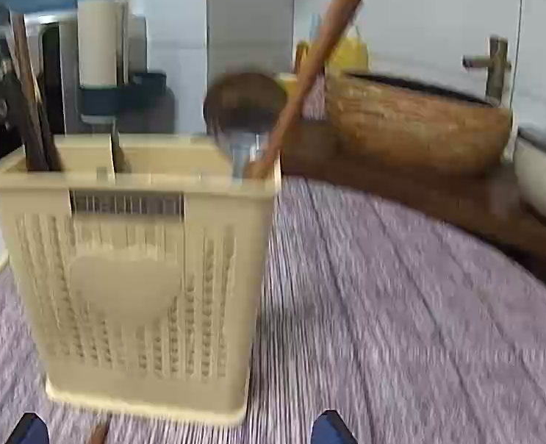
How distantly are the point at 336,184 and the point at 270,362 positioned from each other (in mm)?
494

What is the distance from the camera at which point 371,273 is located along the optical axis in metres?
0.446

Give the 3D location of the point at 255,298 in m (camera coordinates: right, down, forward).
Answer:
(-0.009, 0.038, 0.222)

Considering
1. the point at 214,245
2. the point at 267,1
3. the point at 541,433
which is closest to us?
the point at 214,245

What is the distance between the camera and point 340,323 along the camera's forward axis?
365 mm

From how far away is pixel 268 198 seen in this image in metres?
0.194

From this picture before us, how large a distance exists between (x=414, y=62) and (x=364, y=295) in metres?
0.863

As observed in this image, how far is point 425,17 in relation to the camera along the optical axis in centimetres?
101.2

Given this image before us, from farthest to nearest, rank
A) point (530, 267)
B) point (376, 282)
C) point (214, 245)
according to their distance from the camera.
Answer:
1. point (530, 267)
2. point (376, 282)
3. point (214, 245)

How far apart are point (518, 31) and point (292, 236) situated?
2.862ft

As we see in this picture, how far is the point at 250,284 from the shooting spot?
0.215 meters

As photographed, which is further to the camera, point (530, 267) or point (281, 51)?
point (281, 51)

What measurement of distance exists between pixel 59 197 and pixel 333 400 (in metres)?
0.214

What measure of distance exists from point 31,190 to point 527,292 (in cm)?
49.1

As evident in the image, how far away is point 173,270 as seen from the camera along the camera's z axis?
208 millimetres

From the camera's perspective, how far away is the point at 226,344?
23.1 cm

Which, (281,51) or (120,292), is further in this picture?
(281,51)

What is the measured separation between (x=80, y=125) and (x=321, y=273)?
0.601m

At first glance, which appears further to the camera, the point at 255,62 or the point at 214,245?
the point at 255,62

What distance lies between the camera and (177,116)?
0.966 m

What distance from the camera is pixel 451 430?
0.884ft

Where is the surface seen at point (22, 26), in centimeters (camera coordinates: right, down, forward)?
(-14.0, -12.5, 22.4)

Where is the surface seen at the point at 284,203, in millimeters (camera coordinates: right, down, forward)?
(14, -23, 584)
